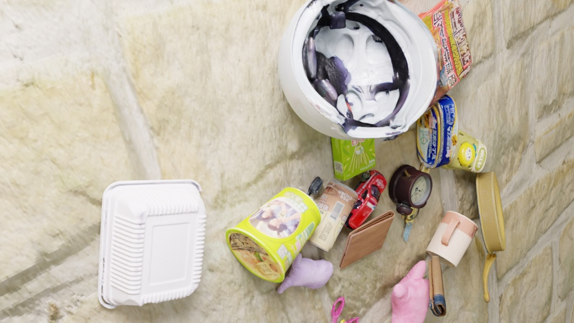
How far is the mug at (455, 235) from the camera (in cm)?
121.6
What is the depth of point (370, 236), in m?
1.018
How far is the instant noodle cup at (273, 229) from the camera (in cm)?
83.4
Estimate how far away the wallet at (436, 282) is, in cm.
119.7
